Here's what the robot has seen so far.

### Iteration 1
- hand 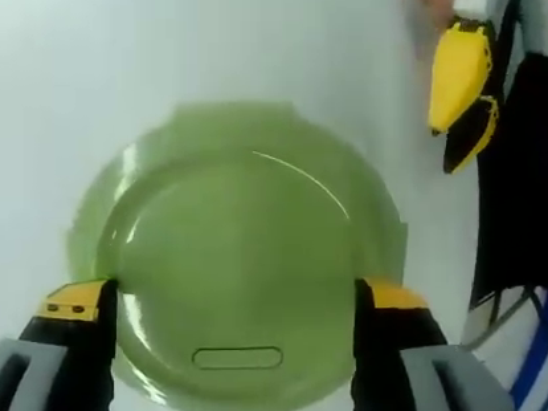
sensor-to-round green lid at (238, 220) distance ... 13.2 cm
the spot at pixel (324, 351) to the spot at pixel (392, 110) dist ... 18.0 cm
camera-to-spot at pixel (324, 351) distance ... 13.8 cm
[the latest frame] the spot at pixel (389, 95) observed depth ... 20.3 cm

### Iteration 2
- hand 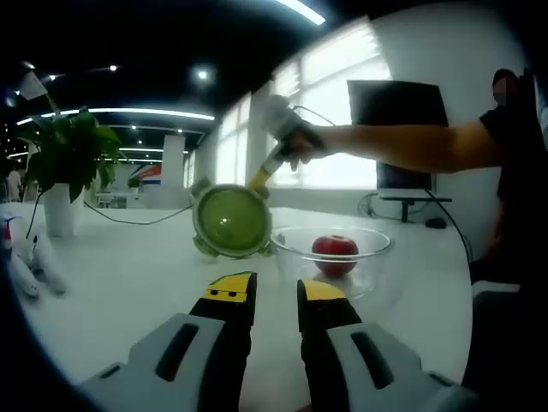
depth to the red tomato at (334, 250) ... 22.2 cm

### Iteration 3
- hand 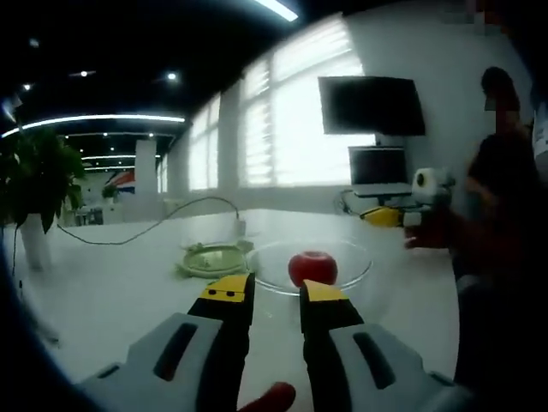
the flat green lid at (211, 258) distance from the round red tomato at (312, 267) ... 25.4 cm
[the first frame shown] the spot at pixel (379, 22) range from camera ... 19.9 cm
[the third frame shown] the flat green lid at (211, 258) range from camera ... 37.1 cm
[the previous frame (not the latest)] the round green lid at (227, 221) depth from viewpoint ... 33.0 cm
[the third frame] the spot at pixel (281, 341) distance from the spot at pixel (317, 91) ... 177.5 cm
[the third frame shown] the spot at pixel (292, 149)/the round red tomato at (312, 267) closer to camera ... the round red tomato at (312, 267)
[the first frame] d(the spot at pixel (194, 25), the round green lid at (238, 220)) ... 15.5 cm
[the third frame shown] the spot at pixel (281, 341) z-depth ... 14.2 cm
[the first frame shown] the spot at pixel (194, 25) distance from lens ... 17.6 cm
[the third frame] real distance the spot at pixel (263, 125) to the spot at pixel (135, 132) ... 399.5 cm
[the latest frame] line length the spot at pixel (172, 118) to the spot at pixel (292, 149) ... 343.0 cm
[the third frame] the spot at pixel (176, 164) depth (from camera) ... 469.8 cm
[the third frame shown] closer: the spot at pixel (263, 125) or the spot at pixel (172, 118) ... the spot at pixel (263, 125)
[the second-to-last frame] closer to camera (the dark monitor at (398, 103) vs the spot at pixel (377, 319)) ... the spot at pixel (377, 319)
